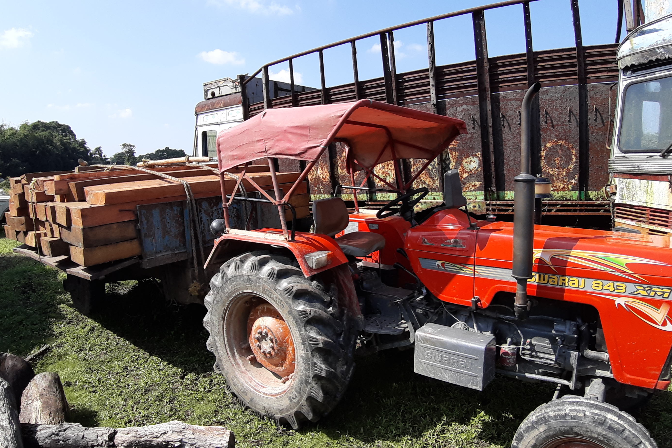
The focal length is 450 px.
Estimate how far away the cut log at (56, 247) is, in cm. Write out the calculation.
Edges: (41, 246), (69, 246)
True span ≈ 25.1 cm
Apparent span = 69 - 41 = 28 px
Depth = focal length · true span / apparent span = 450 · 25.1 / 28 = 403.4 cm
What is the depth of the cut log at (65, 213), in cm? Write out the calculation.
Edges: (64, 202), (64, 226)
True span ≈ 19.8 cm
Apparent span = 226 - 202 = 24 px
Depth = focal length · true span / apparent span = 450 · 19.8 / 24 = 371.2 cm
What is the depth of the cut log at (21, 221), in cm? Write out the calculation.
Edges: (6, 219), (33, 226)
True span ≈ 31.3 cm
Apparent span = √((33 - 6)² + (226 - 219)²) = 28 px
Depth = focal length · true span / apparent span = 450 · 31.3 / 28 = 503.0 cm
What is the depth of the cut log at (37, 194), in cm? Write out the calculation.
Edges: (25, 195), (53, 195)
True span ≈ 28.4 cm
Apparent span = 53 - 25 = 28 px
Depth = focal length · true span / apparent span = 450 · 28.4 / 28 = 456.4 cm
